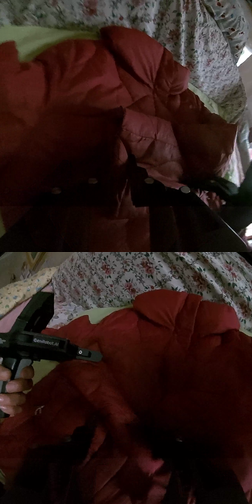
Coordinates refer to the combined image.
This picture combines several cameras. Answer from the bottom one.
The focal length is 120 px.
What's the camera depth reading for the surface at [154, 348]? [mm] Approximately 204 millimetres
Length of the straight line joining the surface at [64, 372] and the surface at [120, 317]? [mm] Approximately 183 millimetres
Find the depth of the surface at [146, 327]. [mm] Approximately 239 millimetres
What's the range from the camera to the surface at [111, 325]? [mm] Approximately 263 millimetres
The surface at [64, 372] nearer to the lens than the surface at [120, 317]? Yes
